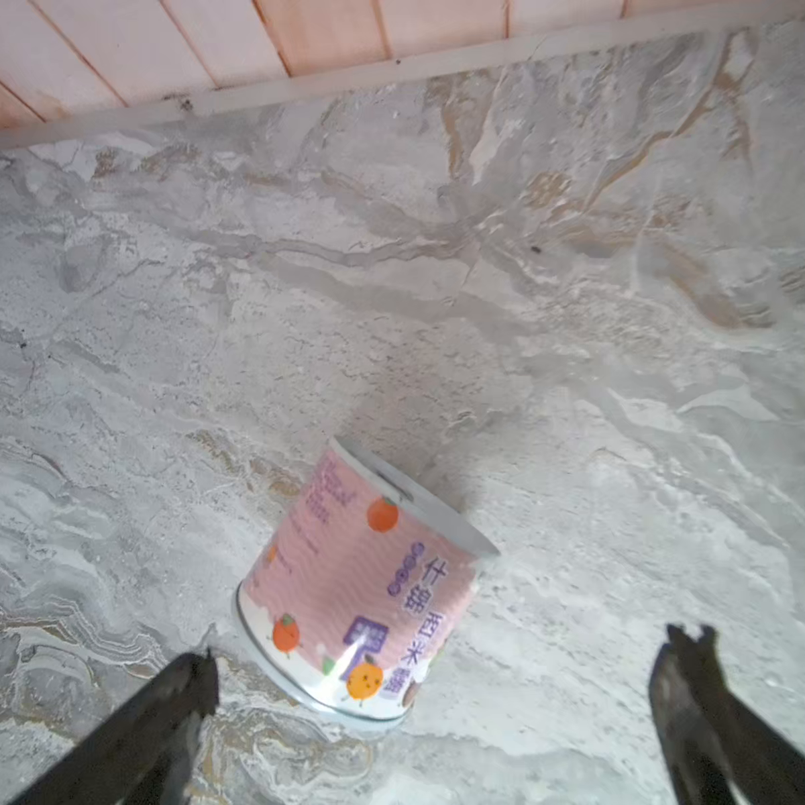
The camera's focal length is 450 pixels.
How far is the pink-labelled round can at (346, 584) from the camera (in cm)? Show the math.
True size ~ 6.4 cm
Opposite edges: (273, 537), (441, 645)
Apparent size = sqrt((441 - 273)**2 + (645 - 537)**2) = 200 px
Distance from the camera = focal length * true size / apparent size = 450 * 6.4 / 200 = 14.4 cm
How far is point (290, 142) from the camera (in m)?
0.255
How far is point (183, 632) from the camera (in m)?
0.217
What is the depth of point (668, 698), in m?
0.089
